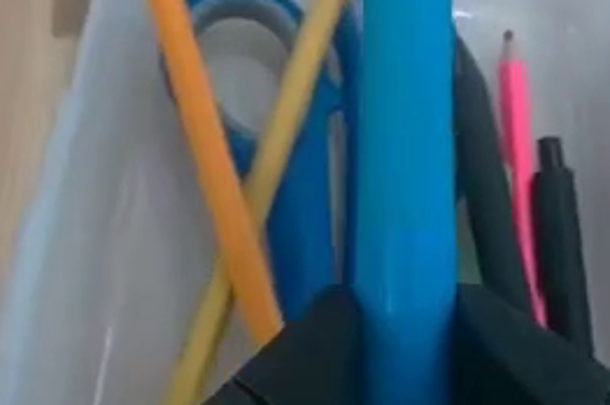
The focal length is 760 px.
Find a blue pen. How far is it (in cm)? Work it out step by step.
Position in the image: (401, 205)
Edges: (352, 231), (455, 231)
Size in pixels = 455 − 352 = 103 px
True size ≈ 1.4 cm
Depth = focal length × true size ÷ size in pixels = 760 × 1.4 ÷ 103 = 10.3 cm
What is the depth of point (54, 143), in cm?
16.5
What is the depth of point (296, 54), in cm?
17.4
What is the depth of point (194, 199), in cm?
17.6
